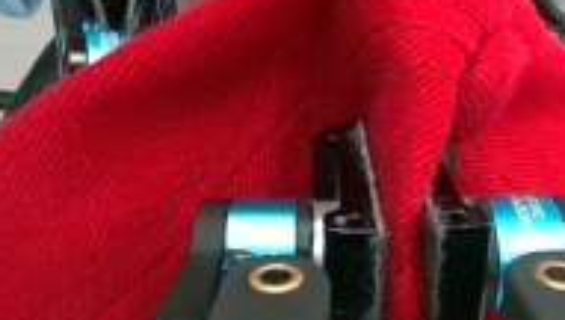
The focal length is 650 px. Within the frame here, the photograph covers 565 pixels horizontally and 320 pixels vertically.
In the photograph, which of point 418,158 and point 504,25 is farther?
point 504,25

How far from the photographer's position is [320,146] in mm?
103

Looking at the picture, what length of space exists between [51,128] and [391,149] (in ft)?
0.187

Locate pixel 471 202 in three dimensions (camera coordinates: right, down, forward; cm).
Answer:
(2.5, 0.6, 8.5)

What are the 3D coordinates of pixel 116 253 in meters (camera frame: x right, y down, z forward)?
(-0.027, 0.015, 0.106)

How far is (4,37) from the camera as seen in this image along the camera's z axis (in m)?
1.781

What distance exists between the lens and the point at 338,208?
88mm

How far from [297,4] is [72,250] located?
0.054 metres

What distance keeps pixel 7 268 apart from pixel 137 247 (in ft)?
0.112

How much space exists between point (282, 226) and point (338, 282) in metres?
0.010

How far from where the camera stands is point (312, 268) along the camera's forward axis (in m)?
0.073

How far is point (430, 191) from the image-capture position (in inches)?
3.48

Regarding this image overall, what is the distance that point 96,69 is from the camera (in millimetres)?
96

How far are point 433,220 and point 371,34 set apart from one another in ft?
0.096

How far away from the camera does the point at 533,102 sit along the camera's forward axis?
0.127m

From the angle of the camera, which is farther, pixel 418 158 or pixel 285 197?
pixel 285 197

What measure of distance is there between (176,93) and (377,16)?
0.032 m

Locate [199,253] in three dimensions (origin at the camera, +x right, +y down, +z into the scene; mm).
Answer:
(-11, 12, 83)

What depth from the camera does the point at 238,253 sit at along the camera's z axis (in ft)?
0.276

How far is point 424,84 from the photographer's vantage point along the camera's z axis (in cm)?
8.9
